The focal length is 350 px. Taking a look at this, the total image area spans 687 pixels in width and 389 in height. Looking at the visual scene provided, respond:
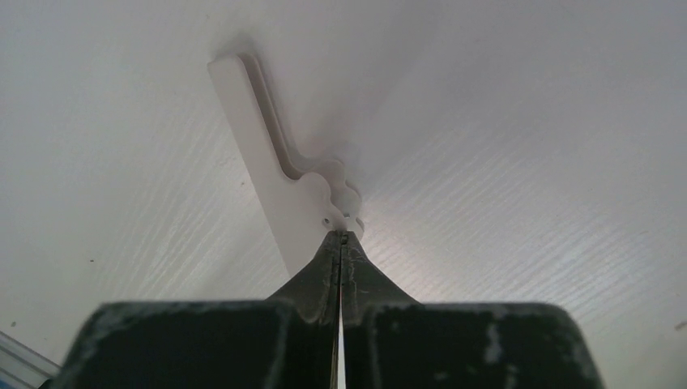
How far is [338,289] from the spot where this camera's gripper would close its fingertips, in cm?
6.4

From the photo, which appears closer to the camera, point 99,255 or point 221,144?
point 221,144

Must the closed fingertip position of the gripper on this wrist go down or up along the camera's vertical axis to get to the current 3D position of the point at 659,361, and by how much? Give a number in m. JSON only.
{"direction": "down", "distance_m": 0.066}

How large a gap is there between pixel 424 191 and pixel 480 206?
26 millimetres

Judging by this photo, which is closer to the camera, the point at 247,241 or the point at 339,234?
the point at 339,234

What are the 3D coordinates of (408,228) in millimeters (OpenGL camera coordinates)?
(30, -15, -166)

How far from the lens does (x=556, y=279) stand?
165mm

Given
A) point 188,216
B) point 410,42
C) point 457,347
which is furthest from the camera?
point 188,216

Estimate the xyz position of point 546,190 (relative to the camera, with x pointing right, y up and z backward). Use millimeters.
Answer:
(86, 3, -148)

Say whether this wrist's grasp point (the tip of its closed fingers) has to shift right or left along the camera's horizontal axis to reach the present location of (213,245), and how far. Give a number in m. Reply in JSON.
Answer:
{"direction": "left", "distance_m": 0.071}

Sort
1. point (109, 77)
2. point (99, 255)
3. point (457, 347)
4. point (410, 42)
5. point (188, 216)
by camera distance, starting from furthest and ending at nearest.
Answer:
1. point (99, 255)
2. point (188, 216)
3. point (109, 77)
4. point (410, 42)
5. point (457, 347)

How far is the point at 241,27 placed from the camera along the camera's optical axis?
13.9 cm

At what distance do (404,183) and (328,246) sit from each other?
53 mm

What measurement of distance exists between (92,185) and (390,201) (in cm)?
16.0

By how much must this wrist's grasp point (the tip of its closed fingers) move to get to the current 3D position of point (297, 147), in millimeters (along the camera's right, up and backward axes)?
(-20, 40, -7)

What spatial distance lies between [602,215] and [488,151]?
0.189 ft

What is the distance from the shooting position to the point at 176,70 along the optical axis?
15.1cm

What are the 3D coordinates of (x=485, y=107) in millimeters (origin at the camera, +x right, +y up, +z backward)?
(56, 35, -138)

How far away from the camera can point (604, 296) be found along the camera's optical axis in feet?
0.540

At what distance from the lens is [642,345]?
6.81 inches

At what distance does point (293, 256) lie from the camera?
0.182 m

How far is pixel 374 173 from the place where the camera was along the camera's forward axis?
15.7cm

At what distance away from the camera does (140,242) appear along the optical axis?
199mm

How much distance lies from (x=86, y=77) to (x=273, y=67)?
92 millimetres

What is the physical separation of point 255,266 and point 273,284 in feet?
0.047

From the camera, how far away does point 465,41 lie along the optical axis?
129mm
